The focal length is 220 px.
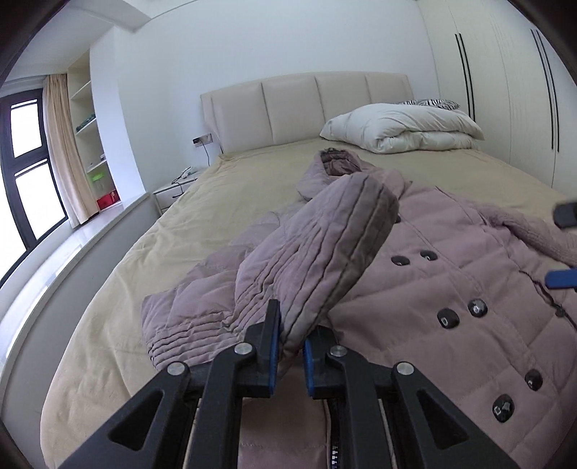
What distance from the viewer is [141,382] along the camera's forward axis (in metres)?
0.165

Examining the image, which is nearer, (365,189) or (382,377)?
(382,377)

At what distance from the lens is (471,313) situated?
153 millimetres

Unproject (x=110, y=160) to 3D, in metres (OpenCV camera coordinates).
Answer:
(-1.555, -0.757, 1.326)

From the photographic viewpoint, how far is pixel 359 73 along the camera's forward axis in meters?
1.333

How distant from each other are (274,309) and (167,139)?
2.111 metres

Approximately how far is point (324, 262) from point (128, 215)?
64.71 inches

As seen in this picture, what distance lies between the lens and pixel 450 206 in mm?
313

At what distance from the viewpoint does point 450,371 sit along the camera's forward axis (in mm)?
118

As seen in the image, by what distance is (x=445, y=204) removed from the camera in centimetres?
32.2

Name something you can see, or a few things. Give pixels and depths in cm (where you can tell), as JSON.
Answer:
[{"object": "beige padded headboard", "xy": [307, 108], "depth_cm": 145.2}, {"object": "window", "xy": [29, 173]}, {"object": "nightstand", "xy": [173, 191], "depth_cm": 152.6}, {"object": "white wardrobe", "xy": [505, 90]}, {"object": "bed", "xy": [216, 202], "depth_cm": 64.4}, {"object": "folded white duvet", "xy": [404, 126], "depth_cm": 81.6}]

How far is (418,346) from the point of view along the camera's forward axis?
14.6cm

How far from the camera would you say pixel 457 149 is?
87.3cm

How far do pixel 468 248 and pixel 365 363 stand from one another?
0.272 metres

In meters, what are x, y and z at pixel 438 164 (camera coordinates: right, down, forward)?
(0.594, -0.334, 0.689)

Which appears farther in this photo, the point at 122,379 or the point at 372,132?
the point at 372,132

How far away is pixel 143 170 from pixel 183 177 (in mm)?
374

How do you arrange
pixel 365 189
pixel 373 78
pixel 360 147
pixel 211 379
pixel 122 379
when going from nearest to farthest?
1. pixel 211 379
2. pixel 365 189
3. pixel 122 379
4. pixel 360 147
5. pixel 373 78
